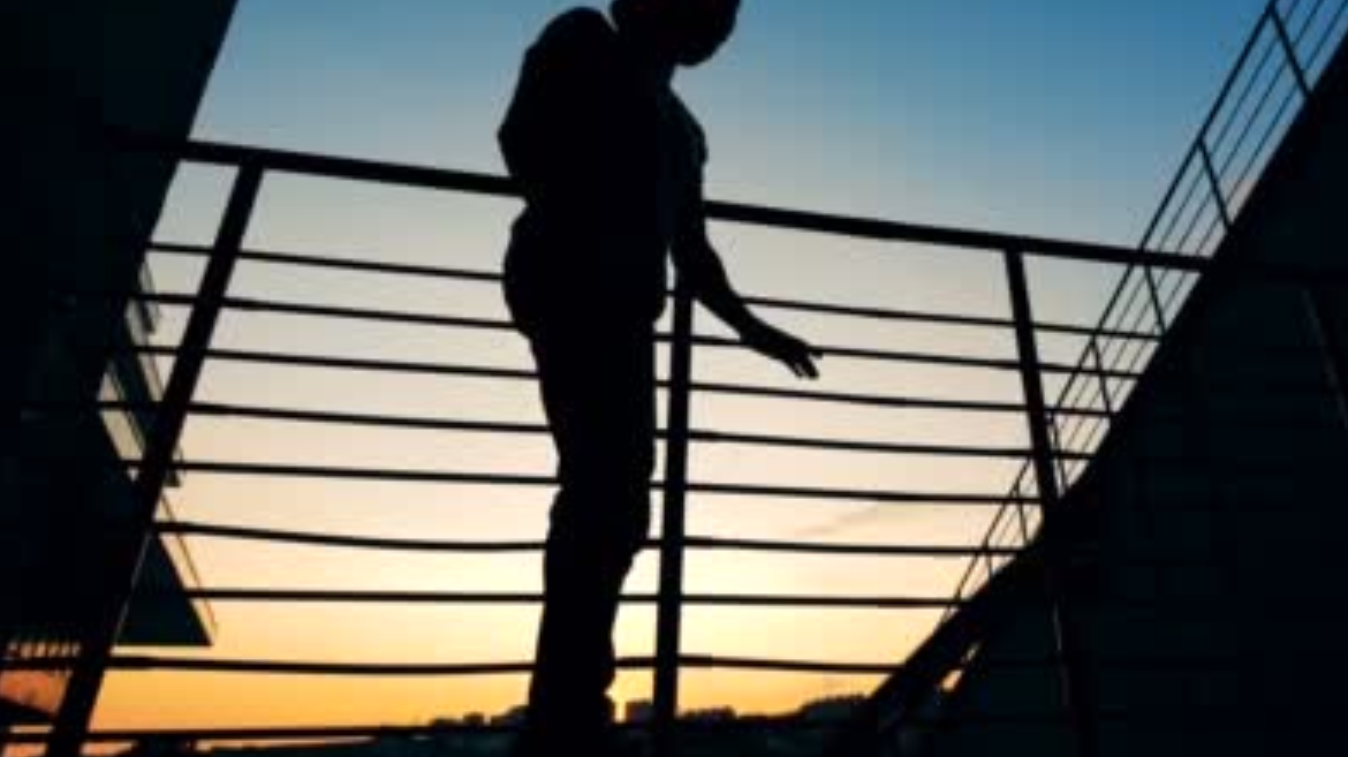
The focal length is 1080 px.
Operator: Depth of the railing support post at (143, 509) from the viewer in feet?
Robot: 6.5 feet.
